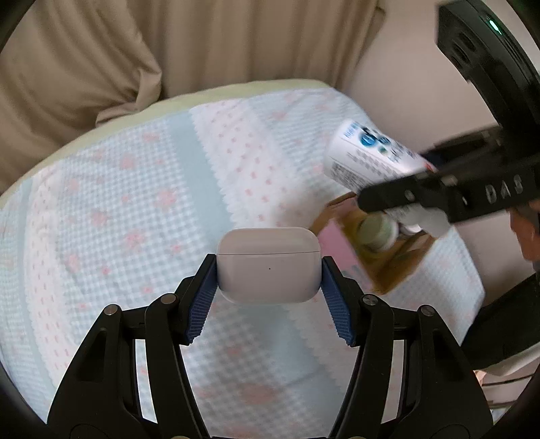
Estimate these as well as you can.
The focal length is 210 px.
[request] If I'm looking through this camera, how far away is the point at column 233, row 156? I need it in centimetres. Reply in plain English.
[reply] Relative to the camera, the point at column 233, row 156 sits at a depth of 45.6 centimetres.
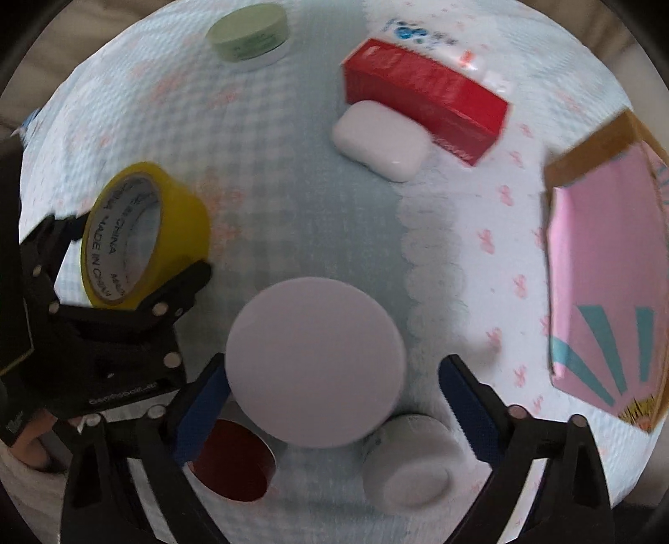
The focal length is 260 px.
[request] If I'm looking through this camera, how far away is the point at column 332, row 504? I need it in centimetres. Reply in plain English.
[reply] Relative to the camera, the point at column 332, row 504 sits at a depth of 13.4 centimetres.
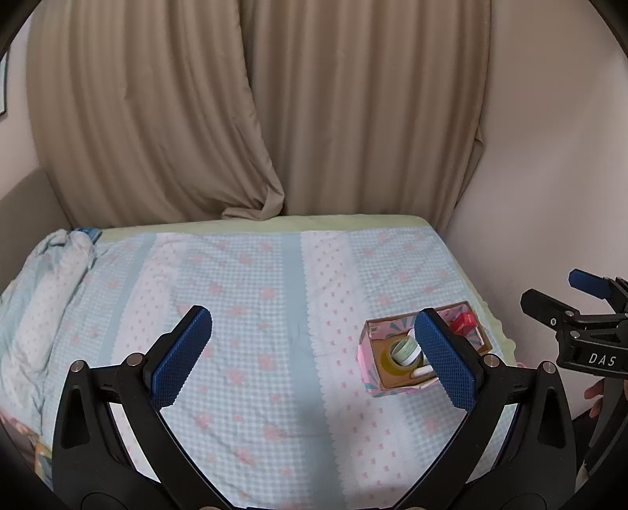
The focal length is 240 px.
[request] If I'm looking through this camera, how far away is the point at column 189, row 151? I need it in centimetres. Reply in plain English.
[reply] Relative to the camera, the point at column 189, row 151 sits at a depth of 77.5 centimetres.
